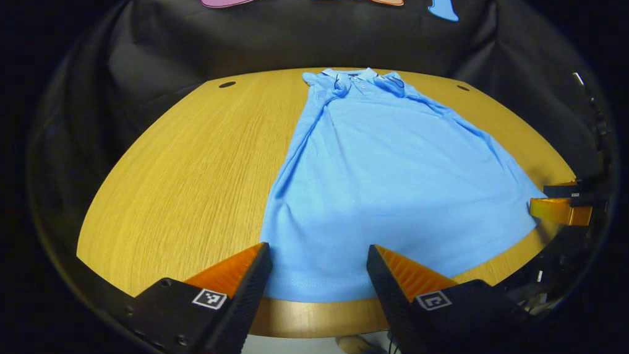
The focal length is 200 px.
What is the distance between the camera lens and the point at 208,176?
8.40 inches

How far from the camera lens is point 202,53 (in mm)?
473

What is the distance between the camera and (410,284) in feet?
0.27

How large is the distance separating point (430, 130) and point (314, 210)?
9.29 inches

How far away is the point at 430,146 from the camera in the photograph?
0.23 metres

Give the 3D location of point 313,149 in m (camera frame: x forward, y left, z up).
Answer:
(0.235, 0.002, 0.038)

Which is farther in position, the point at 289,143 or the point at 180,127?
the point at 180,127

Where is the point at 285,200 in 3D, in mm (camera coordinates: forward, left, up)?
(182, 27, -25)

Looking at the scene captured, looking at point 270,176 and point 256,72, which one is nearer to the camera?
point 270,176

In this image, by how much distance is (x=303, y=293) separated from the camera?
0.12m

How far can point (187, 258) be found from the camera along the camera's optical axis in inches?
5.41

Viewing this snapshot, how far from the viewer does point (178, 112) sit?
381 mm

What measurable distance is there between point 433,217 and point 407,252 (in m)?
0.05

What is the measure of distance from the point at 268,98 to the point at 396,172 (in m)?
0.31

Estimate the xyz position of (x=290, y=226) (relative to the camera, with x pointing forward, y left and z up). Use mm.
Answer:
(159, 20, -47)

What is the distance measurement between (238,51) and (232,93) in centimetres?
25.3

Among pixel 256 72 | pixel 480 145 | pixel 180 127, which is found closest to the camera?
pixel 480 145

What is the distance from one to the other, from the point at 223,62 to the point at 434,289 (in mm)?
790

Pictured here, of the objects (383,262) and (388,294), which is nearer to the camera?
(388,294)

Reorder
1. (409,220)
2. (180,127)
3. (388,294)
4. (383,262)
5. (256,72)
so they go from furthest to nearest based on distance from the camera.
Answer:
(256,72) > (180,127) > (409,220) > (383,262) > (388,294)

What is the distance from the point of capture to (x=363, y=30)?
460 millimetres

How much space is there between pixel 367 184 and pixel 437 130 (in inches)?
7.39

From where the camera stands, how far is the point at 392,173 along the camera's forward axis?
0.20 metres
